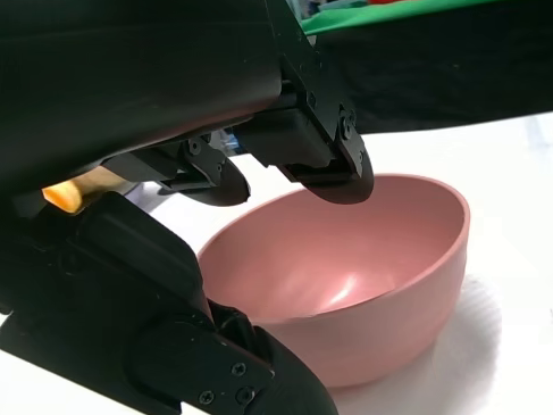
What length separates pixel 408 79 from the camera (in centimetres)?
77.8

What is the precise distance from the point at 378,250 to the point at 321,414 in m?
0.133

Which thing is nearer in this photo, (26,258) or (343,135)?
(26,258)

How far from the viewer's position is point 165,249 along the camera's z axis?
0.296 feet

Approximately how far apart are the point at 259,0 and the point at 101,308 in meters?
0.062

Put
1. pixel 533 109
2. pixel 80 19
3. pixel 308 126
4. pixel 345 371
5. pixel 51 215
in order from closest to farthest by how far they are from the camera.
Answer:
1. pixel 80 19
2. pixel 51 215
3. pixel 308 126
4. pixel 345 371
5. pixel 533 109

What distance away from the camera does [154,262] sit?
8.6cm

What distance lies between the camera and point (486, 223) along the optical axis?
265 millimetres

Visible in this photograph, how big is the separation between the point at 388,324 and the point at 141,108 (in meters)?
0.103

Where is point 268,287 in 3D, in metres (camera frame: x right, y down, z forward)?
(-0.004, 0.038, 0.213)

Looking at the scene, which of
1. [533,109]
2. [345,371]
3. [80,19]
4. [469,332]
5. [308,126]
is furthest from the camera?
[533,109]

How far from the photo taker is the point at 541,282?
0.202m

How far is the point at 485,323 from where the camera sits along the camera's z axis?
187 millimetres

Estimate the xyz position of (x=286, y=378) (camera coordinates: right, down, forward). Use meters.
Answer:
(0.002, 0.036, 0.095)

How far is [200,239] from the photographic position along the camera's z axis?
1.082ft

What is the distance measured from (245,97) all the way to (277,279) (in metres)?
0.146

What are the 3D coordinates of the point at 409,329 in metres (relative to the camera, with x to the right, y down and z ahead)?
(0.042, 0.039, 0.141)

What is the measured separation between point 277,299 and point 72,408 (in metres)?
0.113

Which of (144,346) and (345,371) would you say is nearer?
(144,346)

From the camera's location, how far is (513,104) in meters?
0.718

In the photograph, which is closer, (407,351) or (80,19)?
(80,19)

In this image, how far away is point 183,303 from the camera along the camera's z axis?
0.085 metres

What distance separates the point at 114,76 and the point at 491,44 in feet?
2.518
